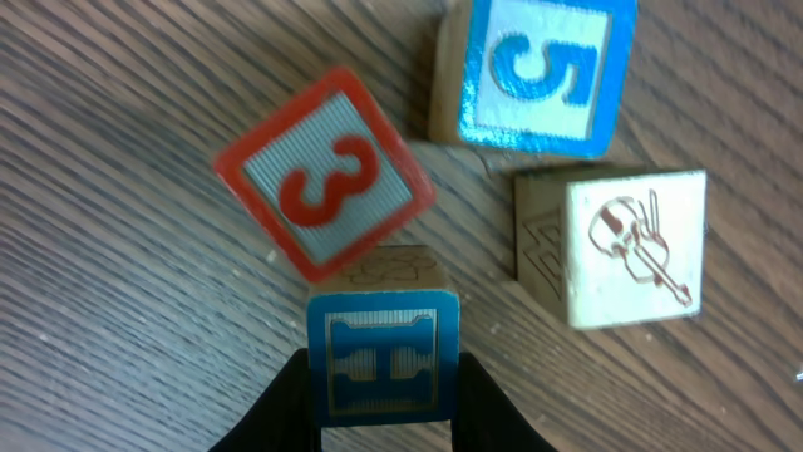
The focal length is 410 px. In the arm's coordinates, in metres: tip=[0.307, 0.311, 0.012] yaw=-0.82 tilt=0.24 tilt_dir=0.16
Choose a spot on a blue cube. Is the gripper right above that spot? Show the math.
Blue cube: pixel (383, 312)
Going straight down, the gripper lands at: (397, 373)
Offset right in the picture ~ -0.004 m
Offset up in the picture ~ 0.022 m
Picture right, in the arm's axes = (cos(yaw), sin(yaw)) = (cos(-0.82), sin(-0.82)) = (0.682, -0.731)
Picture up, in the arm's axes = (-sin(yaw), cos(yaw)) = (0.731, 0.682)
Move = offset right * picture right + offset up * picture up = -0.004 * (0.682, -0.731) + 0.022 * (0.731, 0.682) = (0.013, 0.018) m
New position = tip + move = (0.307, 0.311) + (0.013, 0.018) = (0.320, 0.329) m
Distance to move = sqrt(0.013**2 + 0.018**2) = 0.022 m
Lined up (within 0.02 m)? 0.022 >= 0.02, so no
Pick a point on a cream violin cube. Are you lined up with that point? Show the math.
Cream violin cube: pixel (609, 221)
Going straight down, the gripper lands at: (397, 373)
Offset right in the picture ~ 0.041 m
Offset up in the picture ~ 0.038 m
Picture right, in the arm's axes = (cos(yaw), sin(yaw)) = (cos(-0.82), sin(-0.82)) = (0.682, -0.731)
Picture up, in the arm's axes = (-sin(yaw), cos(yaw)) = (0.731, 0.682)
Move = offset right * picture right + offset up * picture up = 0.041 * (0.682, -0.731) + 0.038 * (0.731, 0.682) = (0.056, -0.004) m
New position = tip + move = (0.307, 0.311) + (0.056, -0.004) = (0.363, 0.307) m
Distance to move = sqrt(0.056**2 + (-0.004)**2) = 0.056 m
Lined up (within 0.02 m)? 0.056 >= 0.02, so no
